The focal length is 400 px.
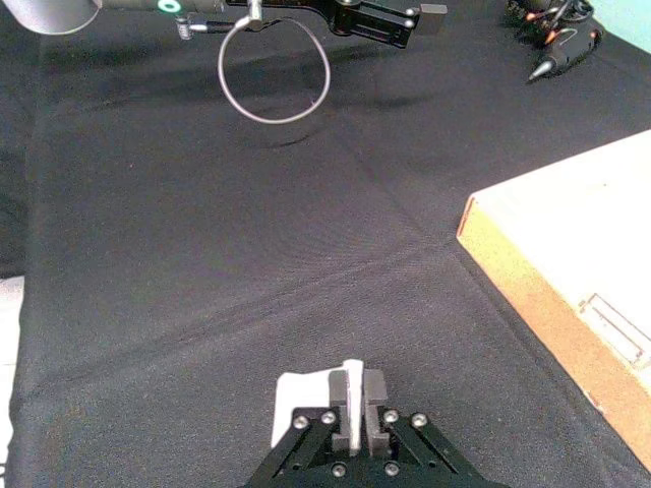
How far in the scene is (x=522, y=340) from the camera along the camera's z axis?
222mm

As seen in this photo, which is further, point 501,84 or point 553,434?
point 501,84

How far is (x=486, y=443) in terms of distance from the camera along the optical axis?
191 mm

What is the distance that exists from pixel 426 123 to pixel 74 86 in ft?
1.09

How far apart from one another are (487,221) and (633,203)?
13.9 cm

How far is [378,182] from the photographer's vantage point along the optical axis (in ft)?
0.98

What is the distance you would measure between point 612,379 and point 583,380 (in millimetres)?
19

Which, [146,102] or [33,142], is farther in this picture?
[146,102]

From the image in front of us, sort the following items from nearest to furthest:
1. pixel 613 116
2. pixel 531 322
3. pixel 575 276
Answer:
pixel 531 322 < pixel 575 276 < pixel 613 116

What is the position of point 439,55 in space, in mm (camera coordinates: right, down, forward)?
(121, -199, 417)

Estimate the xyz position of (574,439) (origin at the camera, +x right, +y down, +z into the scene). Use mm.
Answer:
(120, 94, 191)

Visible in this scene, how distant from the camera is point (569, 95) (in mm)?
373

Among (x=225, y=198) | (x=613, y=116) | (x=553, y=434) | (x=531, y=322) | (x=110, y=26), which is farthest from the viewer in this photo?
(x=110, y=26)

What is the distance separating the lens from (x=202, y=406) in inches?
7.96

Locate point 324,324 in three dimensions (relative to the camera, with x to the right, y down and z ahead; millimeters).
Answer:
(0, 46, 230)

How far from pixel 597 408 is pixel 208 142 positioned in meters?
0.31

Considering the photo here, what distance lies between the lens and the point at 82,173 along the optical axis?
1.009 ft

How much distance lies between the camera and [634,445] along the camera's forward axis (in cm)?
18.6

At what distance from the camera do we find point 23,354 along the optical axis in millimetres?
220

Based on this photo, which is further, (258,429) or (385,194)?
(385,194)

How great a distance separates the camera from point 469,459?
18.5 centimetres

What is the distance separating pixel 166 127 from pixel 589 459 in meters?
0.36

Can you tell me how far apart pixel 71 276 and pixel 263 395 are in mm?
148
